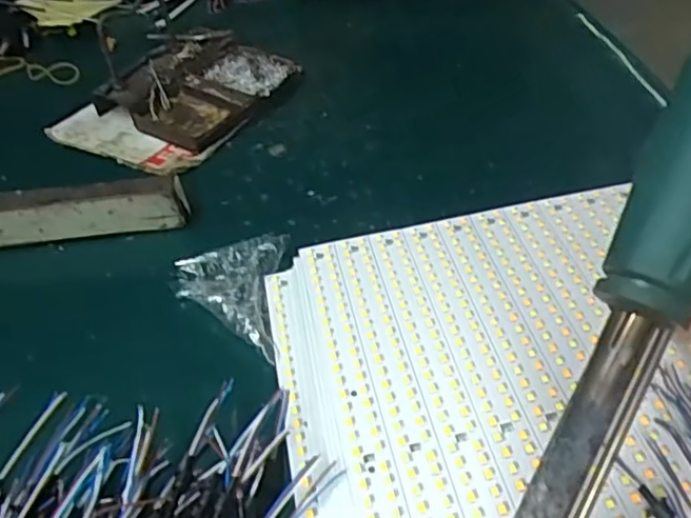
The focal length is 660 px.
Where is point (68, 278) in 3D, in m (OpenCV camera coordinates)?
(-0.159, 0.011, 0.379)

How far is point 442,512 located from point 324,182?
224 mm

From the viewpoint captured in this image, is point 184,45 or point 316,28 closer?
point 184,45

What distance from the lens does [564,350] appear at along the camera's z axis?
27.9cm

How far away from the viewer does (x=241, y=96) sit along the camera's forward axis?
0.467 m

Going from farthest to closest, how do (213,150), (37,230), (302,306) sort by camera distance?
(213,150) > (37,230) > (302,306)

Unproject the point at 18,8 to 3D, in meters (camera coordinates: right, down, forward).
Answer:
(-0.275, -0.210, 0.554)

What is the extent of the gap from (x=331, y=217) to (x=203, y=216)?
7.6 centimetres

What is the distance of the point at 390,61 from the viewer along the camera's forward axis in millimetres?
502

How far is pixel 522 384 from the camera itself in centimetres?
26.9

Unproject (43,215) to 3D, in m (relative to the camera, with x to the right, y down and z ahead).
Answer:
(-0.168, -0.024, 0.367)

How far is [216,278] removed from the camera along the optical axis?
34.8 cm

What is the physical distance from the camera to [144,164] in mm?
427

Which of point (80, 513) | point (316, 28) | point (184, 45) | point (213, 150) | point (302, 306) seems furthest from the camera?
point (316, 28)

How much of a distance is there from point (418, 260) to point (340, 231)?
0.061 metres

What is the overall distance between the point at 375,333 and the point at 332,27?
0.331 meters

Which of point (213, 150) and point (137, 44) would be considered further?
point (137, 44)

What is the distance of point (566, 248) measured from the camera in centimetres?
32.2

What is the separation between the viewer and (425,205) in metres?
0.377

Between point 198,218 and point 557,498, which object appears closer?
point 557,498

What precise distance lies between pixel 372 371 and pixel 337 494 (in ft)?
0.178

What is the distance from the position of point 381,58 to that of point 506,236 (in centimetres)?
22.7

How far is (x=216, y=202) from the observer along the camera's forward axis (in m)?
0.398
